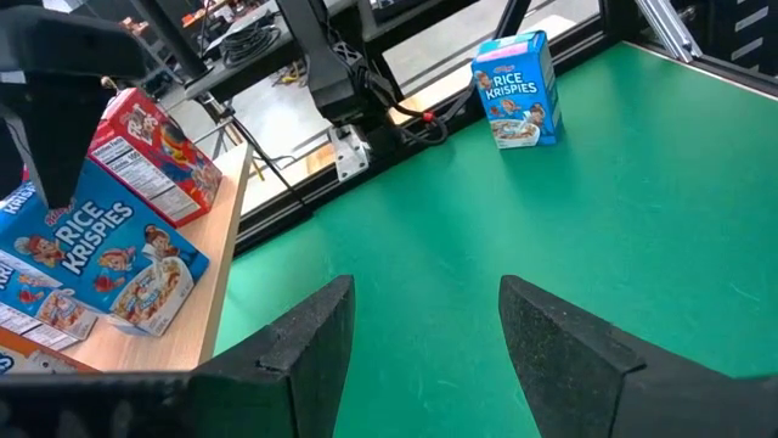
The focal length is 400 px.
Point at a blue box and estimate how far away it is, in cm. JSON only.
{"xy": [95, 248], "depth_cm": 26.4}
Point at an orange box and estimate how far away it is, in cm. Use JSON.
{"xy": [26, 357], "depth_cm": 24.9}
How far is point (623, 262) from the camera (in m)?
0.33
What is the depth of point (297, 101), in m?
3.39
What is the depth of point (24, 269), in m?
0.25
